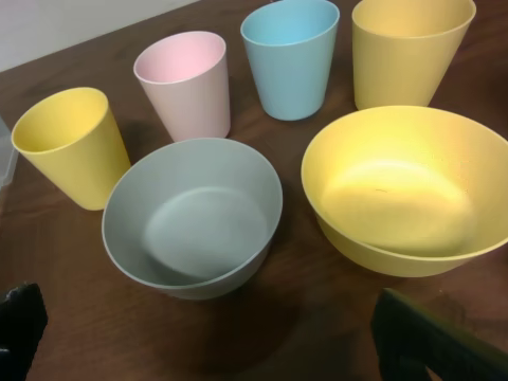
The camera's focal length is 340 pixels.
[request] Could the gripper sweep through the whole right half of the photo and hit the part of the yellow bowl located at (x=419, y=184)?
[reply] yes
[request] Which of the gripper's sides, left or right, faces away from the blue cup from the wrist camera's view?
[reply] left
